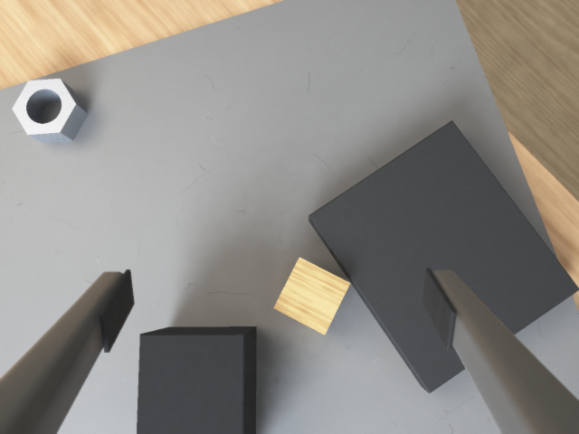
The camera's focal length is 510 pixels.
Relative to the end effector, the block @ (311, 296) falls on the right.
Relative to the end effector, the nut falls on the left.
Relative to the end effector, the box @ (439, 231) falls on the right.
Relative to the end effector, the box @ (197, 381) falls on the left.
